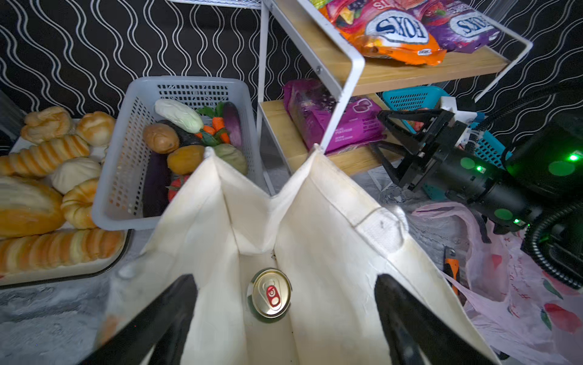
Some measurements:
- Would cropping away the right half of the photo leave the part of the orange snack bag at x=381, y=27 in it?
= no
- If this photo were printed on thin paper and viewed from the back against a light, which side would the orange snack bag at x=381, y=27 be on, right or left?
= left
